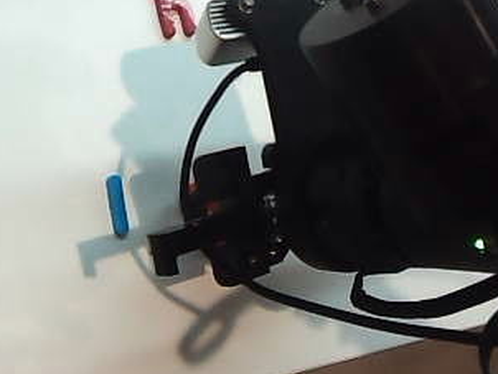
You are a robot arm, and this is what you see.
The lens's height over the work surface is 0.38 meters.
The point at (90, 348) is 0.00 meters above the work surface.
